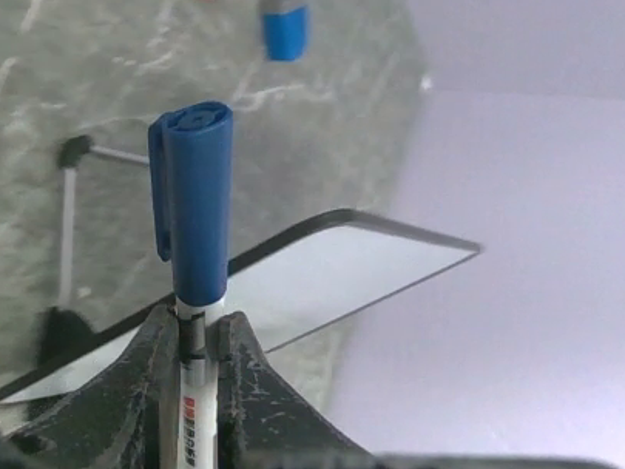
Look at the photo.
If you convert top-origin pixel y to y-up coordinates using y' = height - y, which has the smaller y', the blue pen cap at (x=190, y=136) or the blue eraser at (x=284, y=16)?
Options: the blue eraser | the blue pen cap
the blue pen cap

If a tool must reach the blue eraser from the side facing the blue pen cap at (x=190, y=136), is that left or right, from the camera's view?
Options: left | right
left

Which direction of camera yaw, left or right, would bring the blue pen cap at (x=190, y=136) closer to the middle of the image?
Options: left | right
left

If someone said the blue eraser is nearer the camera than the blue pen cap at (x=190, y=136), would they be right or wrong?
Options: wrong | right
wrong

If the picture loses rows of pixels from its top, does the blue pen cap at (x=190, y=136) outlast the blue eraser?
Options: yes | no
yes

